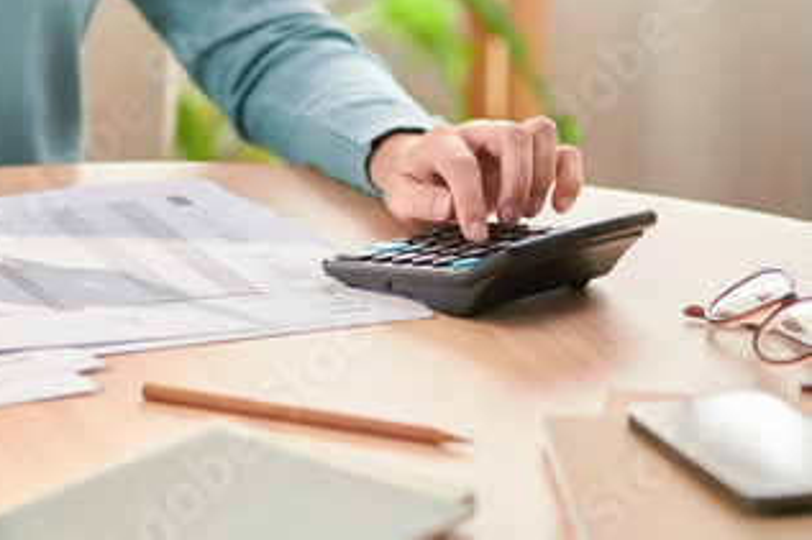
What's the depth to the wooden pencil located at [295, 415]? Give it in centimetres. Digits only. 111.3
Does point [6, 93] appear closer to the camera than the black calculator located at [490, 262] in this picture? no
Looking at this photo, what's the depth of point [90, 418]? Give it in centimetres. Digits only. 112.7
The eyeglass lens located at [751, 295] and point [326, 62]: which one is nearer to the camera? eyeglass lens located at [751, 295]
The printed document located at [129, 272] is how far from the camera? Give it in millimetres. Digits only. 1302
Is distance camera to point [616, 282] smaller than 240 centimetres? yes
